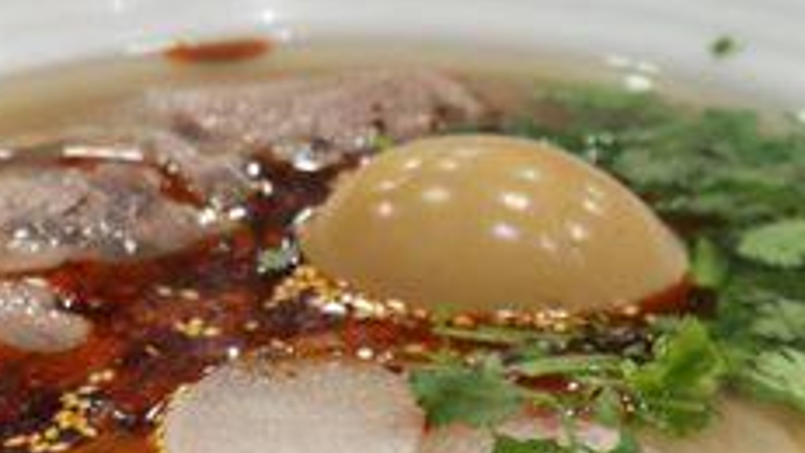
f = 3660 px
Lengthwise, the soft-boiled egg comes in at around 5.6 centimeters.
